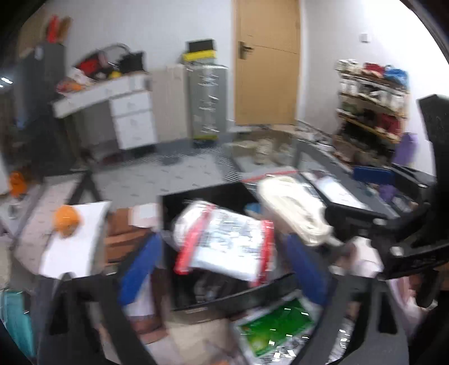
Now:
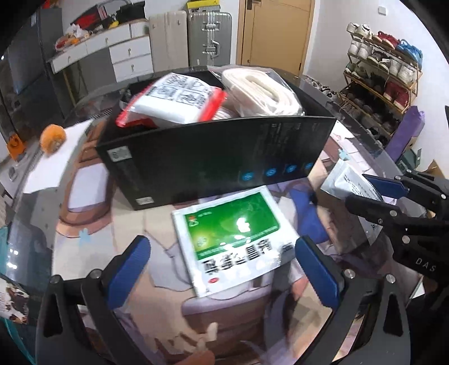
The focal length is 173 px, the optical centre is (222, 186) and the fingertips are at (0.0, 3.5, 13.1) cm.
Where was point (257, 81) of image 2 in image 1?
[290, 197]
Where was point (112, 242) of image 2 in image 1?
[176, 351]
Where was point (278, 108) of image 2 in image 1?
[314, 235]
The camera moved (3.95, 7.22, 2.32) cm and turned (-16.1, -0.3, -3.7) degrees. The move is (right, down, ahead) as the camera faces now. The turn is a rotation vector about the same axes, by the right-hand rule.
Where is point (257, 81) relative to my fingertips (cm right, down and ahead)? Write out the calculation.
Match in image 1: (290, 197)
Lens distortion: too large to triangulate
Depth ≈ 14.6 cm
Right of the camera ≈ 3.4 cm
Down from the camera ≈ -10.5 cm
From the fingertips = (right, down, depth) − fingertips = (3.4, -10.5, 14.6) − (0.0, 3.5, 13.1) = (3.4, -14.0, 1.5) cm
Would closing now pinch that exact spot? no
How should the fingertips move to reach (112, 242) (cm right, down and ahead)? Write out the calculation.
Match in image 1: (176, 351)
Lens distortion: noticeable, but triangulation still works here
With the camera's turn undone = (176, 351) rotated by (16.1, 0.3, 3.7) degrees = (178, 274)
Parallax in x = 178 − 112 = 66 px
Pixels from centre = 178 − 222 = -44 px
Depth = (focal length × move right − pixels from centre × move ahead) ÷ parallax = (173 × 3.95 − (-44) × 2.32) ÷ 66 = (683.35 − (-102.08)) ÷ 66 = 785.43 ÷ 66 = 11.9 cm
Right of the camera ≈ -9.3 cm
Down from the camera ≈ 4.7 cm
From the fingertips = (right, down, depth) − fingertips = (-9.3, 4.7, 11.9) − (0.0, 3.5, 13.1) = (-9.3, 1.2, -1.2) cm
Would closing now pinch that exact spot? no
